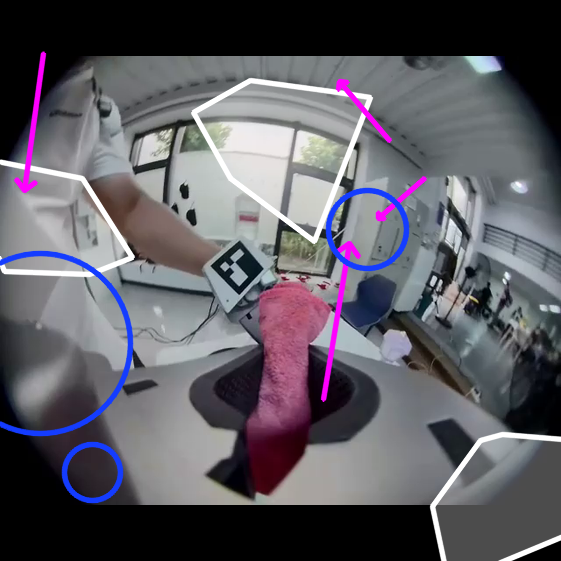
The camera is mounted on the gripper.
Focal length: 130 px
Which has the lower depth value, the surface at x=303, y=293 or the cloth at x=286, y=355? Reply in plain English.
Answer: Between the surface at x=303, y=293 and the cloth at x=286, y=355, the one closer to the camera is the cloth at x=286, y=355.
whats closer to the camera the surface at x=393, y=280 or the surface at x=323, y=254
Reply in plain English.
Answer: Comparing the surface at x=393, y=280 with the surface at x=323, y=254, the nearer to the camera is the surface at x=393, y=280.
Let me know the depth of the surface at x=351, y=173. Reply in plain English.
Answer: The surface at x=351, y=173 sits 1.51m from the camera.
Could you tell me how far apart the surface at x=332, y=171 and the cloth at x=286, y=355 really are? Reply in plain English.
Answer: The cloth at x=286, y=355 lies at a distance from the surface at x=332, y=171 of about 2.25m.
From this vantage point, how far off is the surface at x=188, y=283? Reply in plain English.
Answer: The distance from the camera to the surface at x=188, y=283 is 1.63m.
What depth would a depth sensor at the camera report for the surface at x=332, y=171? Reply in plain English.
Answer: Measured from the camera, the surface at x=332, y=171 is 1.53m away.
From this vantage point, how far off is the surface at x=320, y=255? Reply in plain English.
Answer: Seen from the camera, the surface at x=320, y=255 lies at a depth of 2.08m.
